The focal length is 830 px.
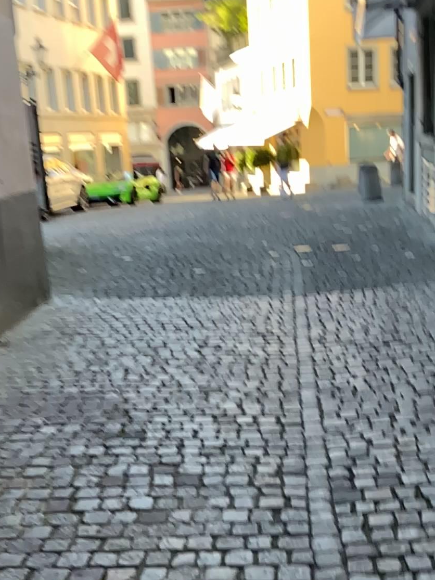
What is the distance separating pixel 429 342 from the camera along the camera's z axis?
4.57 m

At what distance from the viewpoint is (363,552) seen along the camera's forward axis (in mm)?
2443

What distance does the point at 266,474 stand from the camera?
307cm

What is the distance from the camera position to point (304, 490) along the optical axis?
9.56 ft

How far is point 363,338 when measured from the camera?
4802 mm

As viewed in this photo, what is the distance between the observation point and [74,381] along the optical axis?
4.36m

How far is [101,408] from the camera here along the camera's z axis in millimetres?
3915
